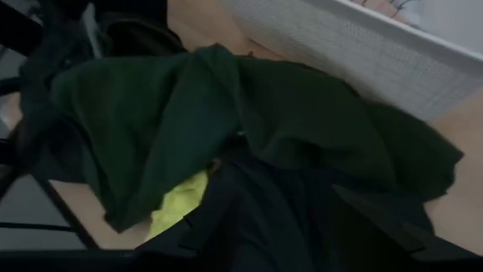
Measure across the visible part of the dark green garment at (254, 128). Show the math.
True size: about 46.4 cm
Edges: (84, 146), (404, 114)
Size in pixels = sqrt((404 - 84)^2 + (146 - 114)^2) = 322 px
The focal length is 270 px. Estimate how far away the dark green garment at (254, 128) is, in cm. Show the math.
Distance = focal length * true size / size in pixels = 270 * 46.4 / 322 = 38.9 cm
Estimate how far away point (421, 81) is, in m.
0.233
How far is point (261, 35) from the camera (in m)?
0.414
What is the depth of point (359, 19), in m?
0.209
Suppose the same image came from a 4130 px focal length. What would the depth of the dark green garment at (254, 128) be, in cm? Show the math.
Distance = focal length * true size / size in pixels = 4130 * 46.4 / 322 = 595.1 cm
